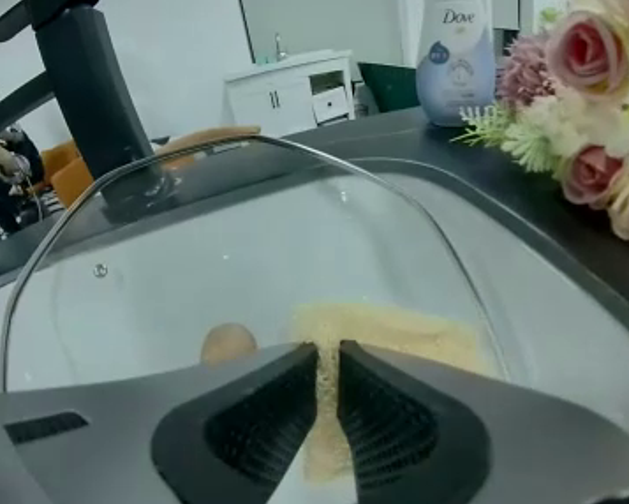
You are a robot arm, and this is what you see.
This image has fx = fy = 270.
Question: I'd like the distance from the camera to the point at (224, 110). A rough figure will do.
Answer: 2.2 m, roughly.

Question: what depth is the point at (286, 133) at
A rough figure will do.
Answer: About 2.0 m from the camera.

Question: What's the camera depth reading for the point at (222, 99)? A rough figure will do.
Answer: About 2.2 m from the camera.

Question: From where the camera stands, is the point at (162, 0) or the point at (110, 141) closer?
Answer: That's the point at (110, 141).

Question: dist the point at (110, 141) to the point at (286, 133)? A rough figure will do.
Answer: They're about 2.1 m apart.

Question: Checking: how far is the point at (497, 27) from my camera right now? A rough figure will do.
Answer: 2.1 m, roughly.

Question: Calculate the distance from the point at (162, 0) to the point at (474, 185). A rough figure will do.
Answer: That's roughly 2.9 m.

